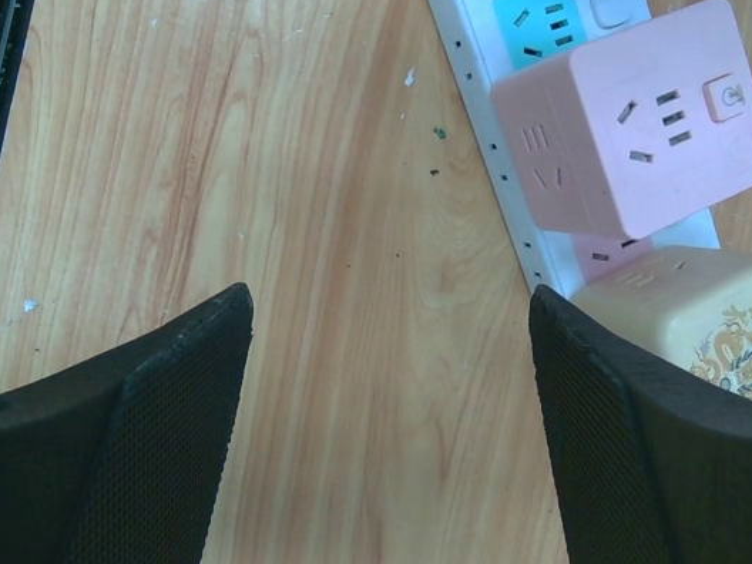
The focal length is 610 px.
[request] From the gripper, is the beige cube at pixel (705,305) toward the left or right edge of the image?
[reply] Right.
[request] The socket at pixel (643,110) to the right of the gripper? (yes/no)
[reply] Yes.
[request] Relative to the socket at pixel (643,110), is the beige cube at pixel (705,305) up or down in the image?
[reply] Down.
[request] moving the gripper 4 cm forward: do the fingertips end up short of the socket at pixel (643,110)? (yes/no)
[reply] Yes.
